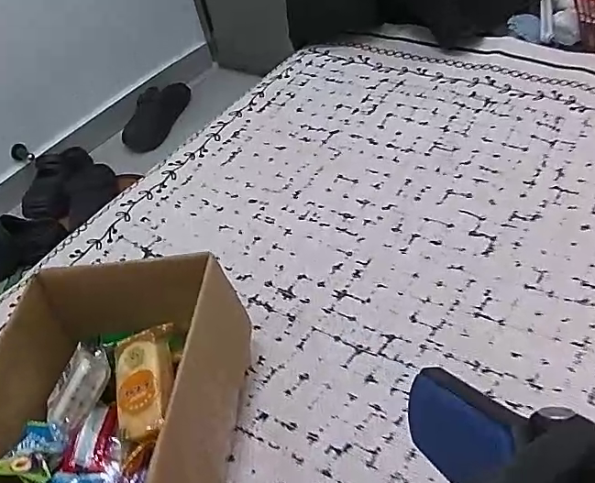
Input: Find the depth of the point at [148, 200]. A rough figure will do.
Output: Estimated at 67 cm.
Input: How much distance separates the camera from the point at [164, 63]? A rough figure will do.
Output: The camera is 180 cm from the point at [164, 63].
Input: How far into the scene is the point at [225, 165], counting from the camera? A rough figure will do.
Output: The camera is 69 cm from the point at [225, 165].
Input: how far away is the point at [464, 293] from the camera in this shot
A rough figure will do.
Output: Approximately 50 cm.
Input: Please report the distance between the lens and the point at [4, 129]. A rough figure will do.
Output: It's 150 cm away.
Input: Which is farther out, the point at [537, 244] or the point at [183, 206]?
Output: The point at [183, 206] is farther.
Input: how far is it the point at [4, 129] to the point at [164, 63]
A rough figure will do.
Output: Somewhere around 50 cm.
